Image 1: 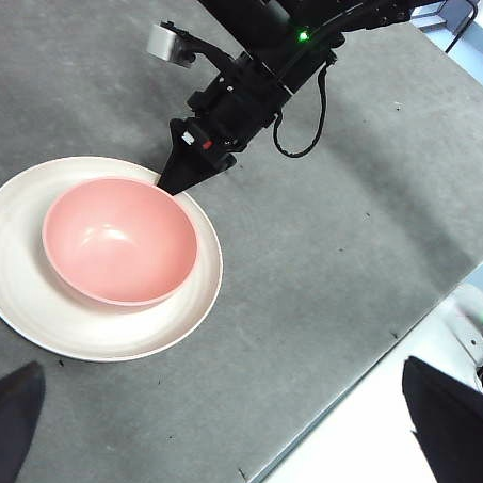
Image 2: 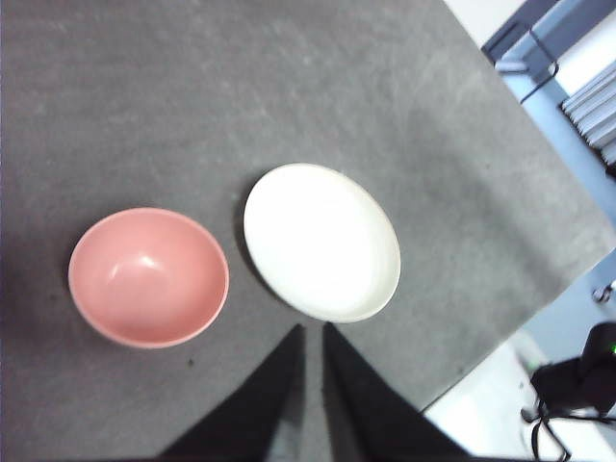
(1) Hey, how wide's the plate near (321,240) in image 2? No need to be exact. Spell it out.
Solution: Two hundred two millimetres.
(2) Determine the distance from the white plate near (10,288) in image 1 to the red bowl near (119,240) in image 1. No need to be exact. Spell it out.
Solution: One hundred two millimetres.
